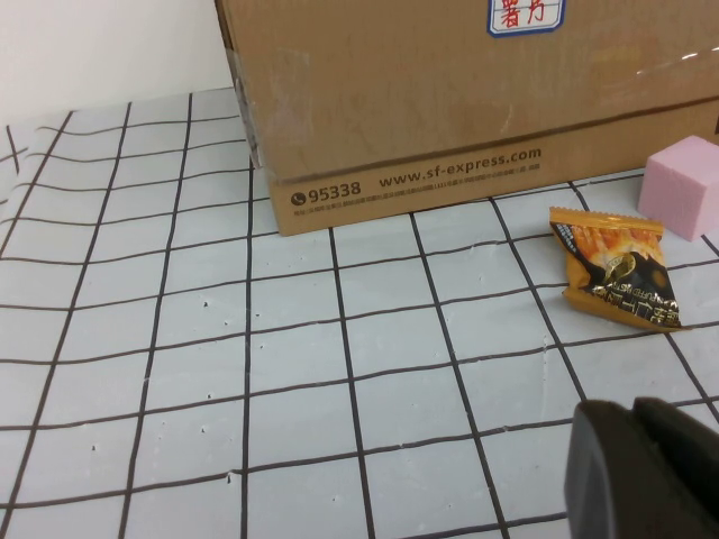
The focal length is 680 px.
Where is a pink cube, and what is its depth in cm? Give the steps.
Position in the image: (680, 188)
Opposite edges: (679, 143), (679, 234)
Size in pixels = 234 − 143 = 91 px
Actual size ≈ 4.8 cm
Depth = focal length × actual size ÷ size in pixels = 680 × 4.8 ÷ 91 = 35.9 cm
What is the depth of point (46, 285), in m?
0.393
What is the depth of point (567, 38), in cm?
34.3
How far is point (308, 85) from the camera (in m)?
0.335
